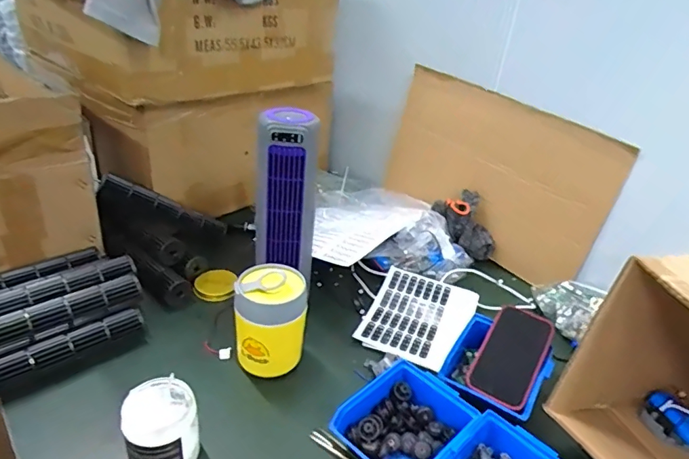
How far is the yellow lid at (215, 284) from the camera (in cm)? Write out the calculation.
Endpoints: (192, 284), (234, 284)
True size ≈ 7.0 cm
Apparent size = 234 - 192 = 42 px
Focal length ≈ 480 px
Depth = focal length * true size / apparent size = 480 * 7.0 / 42 = 80.0 cm
